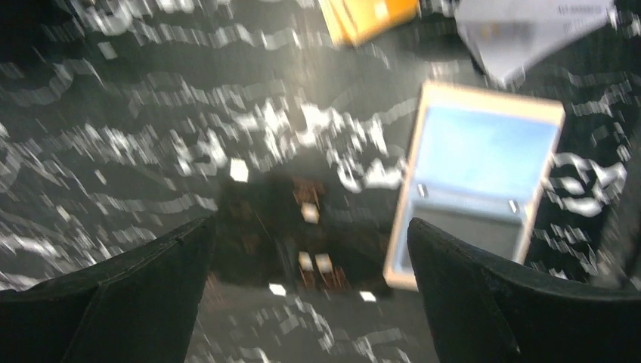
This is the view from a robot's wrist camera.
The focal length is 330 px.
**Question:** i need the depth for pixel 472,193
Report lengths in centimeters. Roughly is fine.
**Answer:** 25cm

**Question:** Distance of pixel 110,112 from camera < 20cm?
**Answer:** no

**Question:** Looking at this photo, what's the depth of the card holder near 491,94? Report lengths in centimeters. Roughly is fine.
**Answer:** 25cm

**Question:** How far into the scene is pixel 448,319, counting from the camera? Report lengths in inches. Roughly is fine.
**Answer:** 4in

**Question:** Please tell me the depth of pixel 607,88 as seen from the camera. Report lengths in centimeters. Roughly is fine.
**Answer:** 24cm

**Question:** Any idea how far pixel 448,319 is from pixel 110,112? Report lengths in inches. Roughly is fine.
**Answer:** 11in

